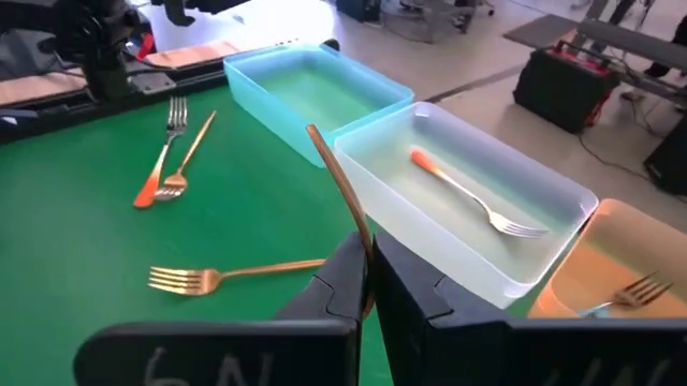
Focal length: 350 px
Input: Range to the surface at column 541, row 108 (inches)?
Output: Depth: 94.8 in.
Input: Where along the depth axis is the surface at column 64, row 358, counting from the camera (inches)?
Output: Approximately 10.9 in.
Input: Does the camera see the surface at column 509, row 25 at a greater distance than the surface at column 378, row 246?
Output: yep
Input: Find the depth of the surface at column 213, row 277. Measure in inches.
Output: 13.3 in from the camera.
